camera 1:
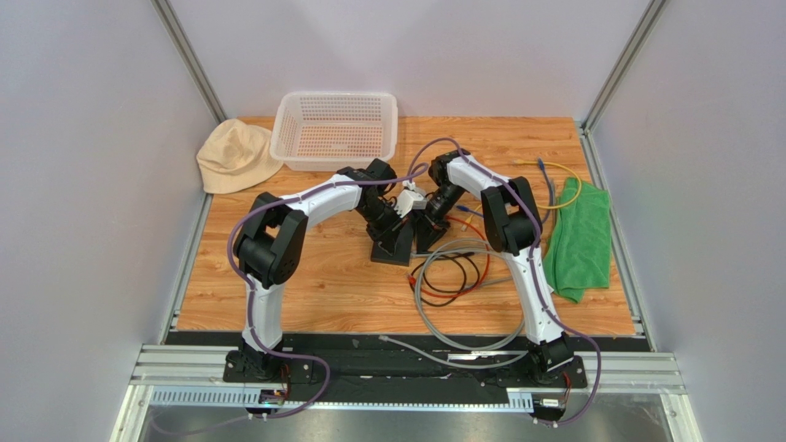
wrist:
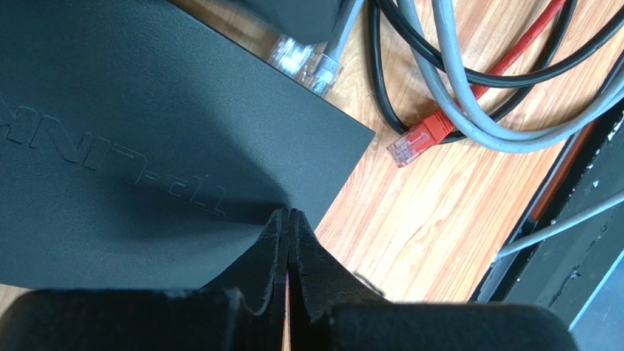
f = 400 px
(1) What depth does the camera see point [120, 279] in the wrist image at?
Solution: 13.5 centimetres
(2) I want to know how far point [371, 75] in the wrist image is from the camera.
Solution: 17.5 centimetres
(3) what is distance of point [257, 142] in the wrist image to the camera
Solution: 13.7 centimetres
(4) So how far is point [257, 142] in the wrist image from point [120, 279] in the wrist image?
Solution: 6.8 centimetres
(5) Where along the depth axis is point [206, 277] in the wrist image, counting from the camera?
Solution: 15.1 centimetres
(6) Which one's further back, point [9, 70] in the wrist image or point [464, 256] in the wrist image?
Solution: point [464, 256] in the wrist image
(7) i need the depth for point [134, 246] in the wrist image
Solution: 13.2 centimetres
